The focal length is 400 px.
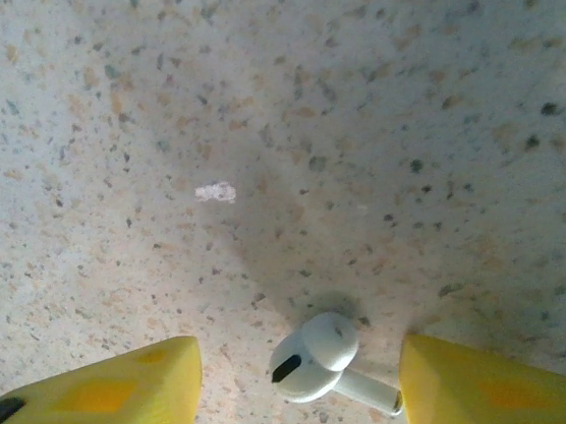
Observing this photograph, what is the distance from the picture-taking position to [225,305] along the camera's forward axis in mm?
104

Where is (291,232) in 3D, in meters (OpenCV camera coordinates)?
(0.002, 0.004, 0.085)

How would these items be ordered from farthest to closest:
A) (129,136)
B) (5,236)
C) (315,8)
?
(5,236) > (129,136) > (315,8)

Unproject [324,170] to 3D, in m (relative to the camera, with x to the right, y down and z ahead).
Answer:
(0.008, -0.008, 0.075)

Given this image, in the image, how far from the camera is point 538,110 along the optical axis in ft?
0.19

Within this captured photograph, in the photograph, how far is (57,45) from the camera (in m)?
0.08

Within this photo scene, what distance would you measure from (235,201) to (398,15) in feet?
0.15

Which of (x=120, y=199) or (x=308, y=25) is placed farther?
(x=120, y=199)

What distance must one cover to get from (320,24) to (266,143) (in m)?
0.02

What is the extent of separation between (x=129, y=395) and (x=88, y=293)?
0.07 metres

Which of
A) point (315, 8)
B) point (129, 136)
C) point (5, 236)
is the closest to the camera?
point (315, 8)

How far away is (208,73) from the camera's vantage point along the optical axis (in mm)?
73

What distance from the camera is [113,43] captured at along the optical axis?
0.08 metres

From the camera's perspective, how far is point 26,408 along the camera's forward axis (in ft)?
0.20

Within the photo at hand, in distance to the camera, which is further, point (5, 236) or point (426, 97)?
point (5, 236)

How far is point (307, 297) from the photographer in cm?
9.2

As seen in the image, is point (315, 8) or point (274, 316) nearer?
point (315, 8)

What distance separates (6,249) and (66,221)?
0.04 meters

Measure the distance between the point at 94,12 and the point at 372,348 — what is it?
9.2 centimetres

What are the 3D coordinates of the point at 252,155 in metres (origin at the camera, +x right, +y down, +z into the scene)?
(-0.006, -0.011, 0.078)

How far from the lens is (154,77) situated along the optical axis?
0.08 meters

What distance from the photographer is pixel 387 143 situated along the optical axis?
2.67 inches
